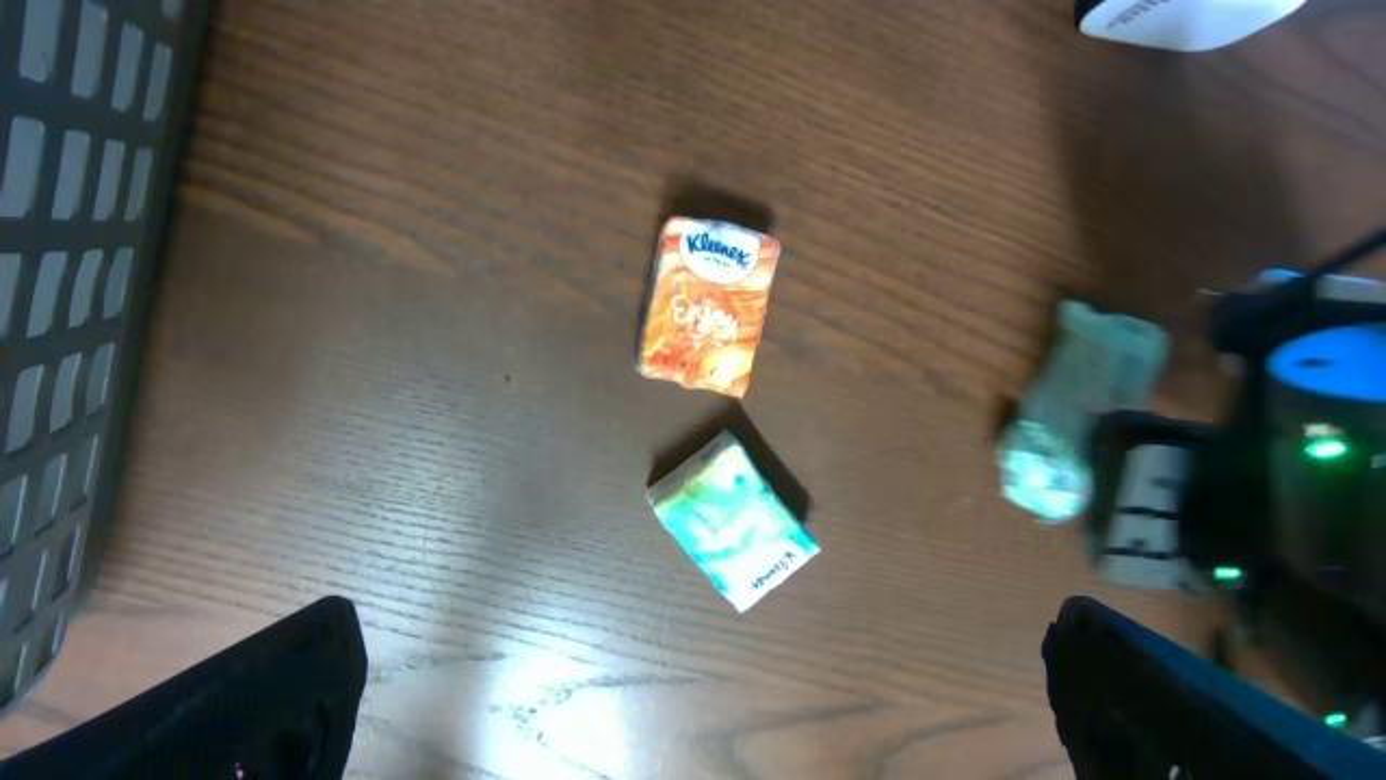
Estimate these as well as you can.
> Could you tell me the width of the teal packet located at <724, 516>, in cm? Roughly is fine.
5 cm
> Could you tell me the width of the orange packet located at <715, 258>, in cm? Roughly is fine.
5 cm
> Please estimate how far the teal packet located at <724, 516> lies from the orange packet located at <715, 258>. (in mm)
119 mm
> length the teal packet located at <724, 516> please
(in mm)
77 mm
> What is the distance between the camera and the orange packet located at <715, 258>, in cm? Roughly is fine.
31 cm
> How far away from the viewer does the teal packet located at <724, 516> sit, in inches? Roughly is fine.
13 in
